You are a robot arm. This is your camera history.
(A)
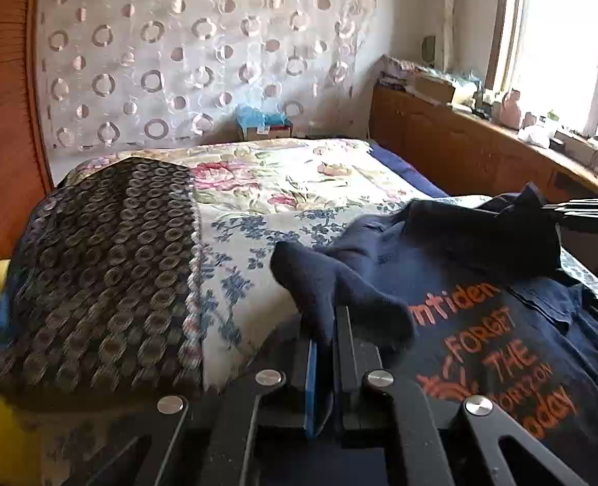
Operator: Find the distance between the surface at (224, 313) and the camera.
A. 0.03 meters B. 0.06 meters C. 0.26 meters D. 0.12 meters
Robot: C.
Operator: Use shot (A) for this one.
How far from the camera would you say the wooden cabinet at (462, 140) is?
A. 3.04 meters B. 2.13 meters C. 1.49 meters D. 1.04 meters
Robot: C.
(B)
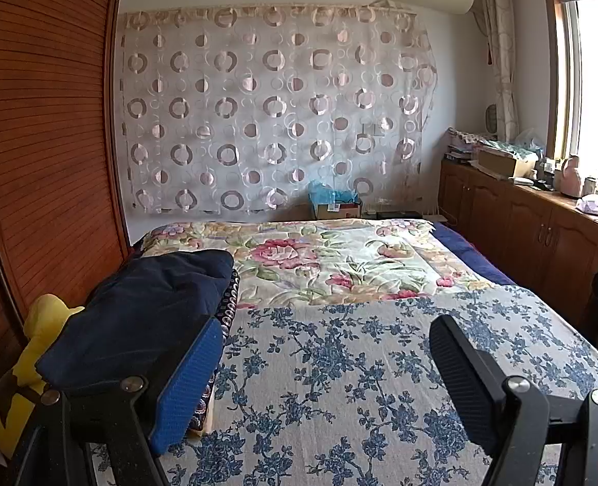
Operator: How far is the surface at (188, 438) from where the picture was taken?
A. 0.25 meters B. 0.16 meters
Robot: A.
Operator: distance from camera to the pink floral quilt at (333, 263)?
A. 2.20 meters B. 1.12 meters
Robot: B.
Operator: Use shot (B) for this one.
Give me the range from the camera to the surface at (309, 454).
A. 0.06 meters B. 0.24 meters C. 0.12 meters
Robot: B.
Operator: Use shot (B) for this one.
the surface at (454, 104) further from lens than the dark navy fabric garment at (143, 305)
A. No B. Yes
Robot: B.
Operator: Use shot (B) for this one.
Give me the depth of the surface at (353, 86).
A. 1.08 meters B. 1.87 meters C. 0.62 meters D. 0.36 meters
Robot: B.
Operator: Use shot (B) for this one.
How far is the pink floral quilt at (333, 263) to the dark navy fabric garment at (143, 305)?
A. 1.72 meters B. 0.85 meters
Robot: B.
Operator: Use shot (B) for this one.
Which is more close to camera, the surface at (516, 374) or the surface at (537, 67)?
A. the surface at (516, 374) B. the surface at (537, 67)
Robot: A.
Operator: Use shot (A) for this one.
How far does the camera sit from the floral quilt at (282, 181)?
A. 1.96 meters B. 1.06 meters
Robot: B.
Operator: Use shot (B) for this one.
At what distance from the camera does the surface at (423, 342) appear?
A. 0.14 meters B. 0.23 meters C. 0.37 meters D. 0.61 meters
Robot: C.
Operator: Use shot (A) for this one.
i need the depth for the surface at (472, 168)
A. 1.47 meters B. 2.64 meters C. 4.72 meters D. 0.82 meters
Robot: A.
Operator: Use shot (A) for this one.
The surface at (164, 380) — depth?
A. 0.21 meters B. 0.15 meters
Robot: B.
